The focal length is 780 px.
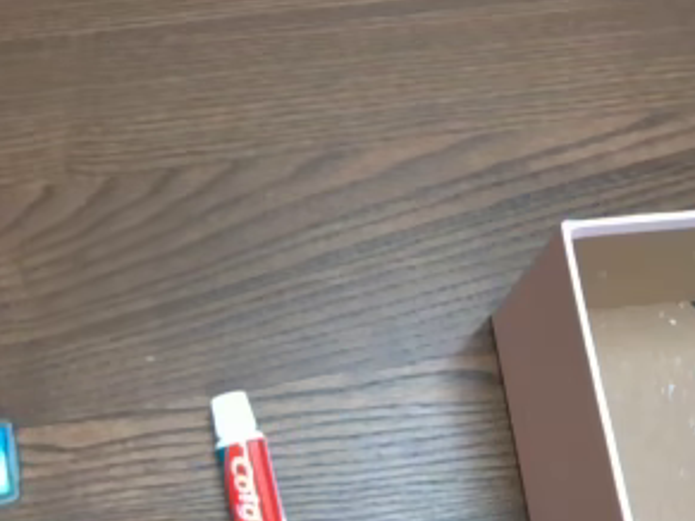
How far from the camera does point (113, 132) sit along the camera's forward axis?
0.402 meters

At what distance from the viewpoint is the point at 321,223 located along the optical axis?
1.278 feet

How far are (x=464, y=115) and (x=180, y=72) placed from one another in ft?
0.502

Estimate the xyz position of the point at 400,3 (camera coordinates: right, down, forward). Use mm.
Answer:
(30, -144, 450)

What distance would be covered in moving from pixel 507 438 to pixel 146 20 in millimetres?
292

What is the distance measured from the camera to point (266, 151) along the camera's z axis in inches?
15.91

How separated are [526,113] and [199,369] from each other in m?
0.221

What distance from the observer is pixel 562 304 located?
0.285 meters

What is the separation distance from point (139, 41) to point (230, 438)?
0.227 m

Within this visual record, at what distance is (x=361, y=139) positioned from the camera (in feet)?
1.351

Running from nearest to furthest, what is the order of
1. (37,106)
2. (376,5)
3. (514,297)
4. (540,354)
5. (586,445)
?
1. (586,445)
2. (540,354)
3. (514,297)
4. (37,106)
5. (376,5)

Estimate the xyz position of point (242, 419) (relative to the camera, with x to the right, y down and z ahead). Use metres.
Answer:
(-0.045, 0.068, 0.327)

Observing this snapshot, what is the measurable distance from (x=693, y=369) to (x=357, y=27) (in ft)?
0.828

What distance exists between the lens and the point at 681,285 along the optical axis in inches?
14.21

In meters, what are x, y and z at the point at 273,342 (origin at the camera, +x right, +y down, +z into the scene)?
(-0.035, 0.039, 0.362)

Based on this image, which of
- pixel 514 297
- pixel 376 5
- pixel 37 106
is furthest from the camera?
pixel 376 5

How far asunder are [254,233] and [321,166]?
0.051m

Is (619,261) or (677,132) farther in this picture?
(677,132)

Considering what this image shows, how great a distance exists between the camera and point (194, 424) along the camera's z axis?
0.344m

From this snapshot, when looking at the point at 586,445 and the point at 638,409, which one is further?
the point at 638,409

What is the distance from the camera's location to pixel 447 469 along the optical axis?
345mm

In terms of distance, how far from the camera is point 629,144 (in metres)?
0.423
